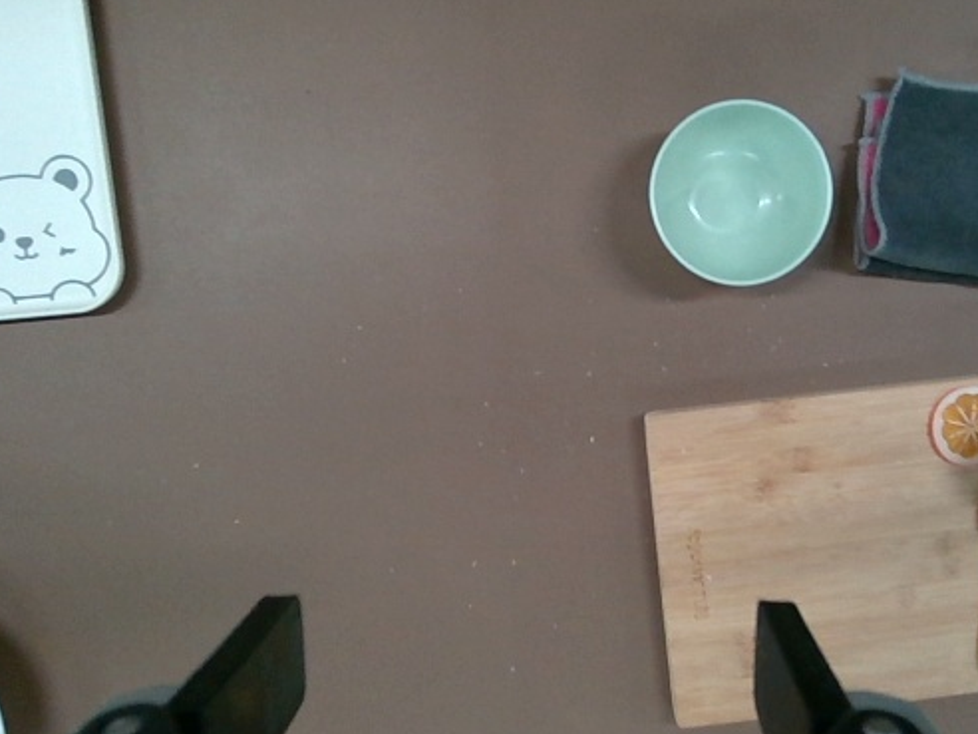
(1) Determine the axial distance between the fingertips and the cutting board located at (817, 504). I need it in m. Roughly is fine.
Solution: approx. 0.38 metres
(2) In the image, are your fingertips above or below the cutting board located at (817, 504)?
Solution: below
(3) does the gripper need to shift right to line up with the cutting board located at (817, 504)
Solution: yes
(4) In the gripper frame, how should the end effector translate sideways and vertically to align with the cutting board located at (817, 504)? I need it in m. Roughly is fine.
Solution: 0.18 metres right, 0.11 metres down
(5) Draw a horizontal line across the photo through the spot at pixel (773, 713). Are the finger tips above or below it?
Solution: above
